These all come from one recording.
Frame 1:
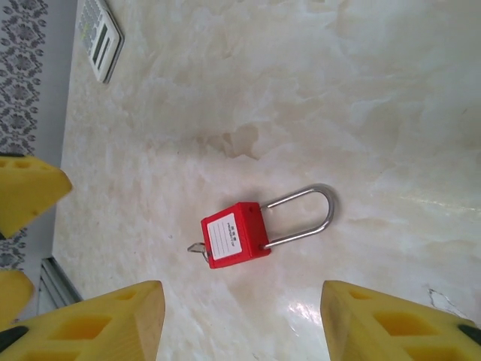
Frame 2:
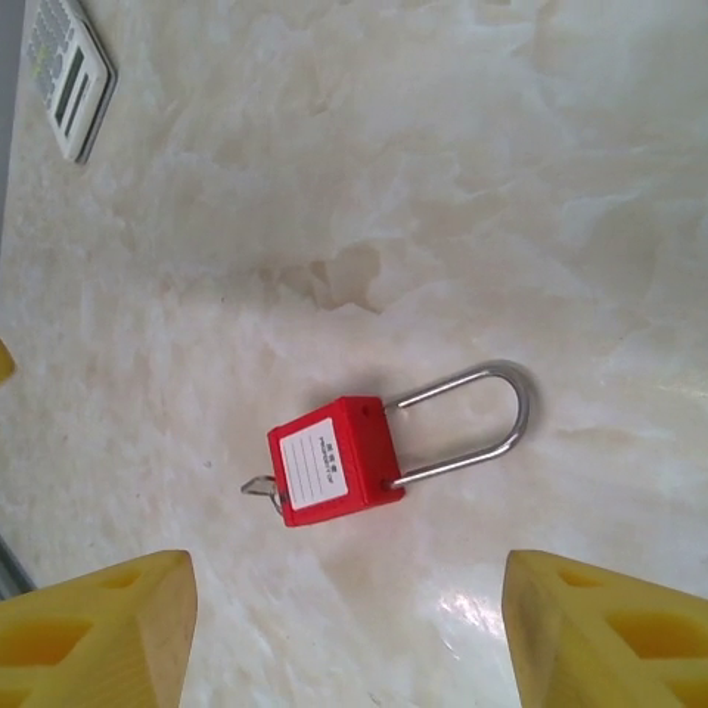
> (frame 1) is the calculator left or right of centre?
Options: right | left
left
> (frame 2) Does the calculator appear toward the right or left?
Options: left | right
left
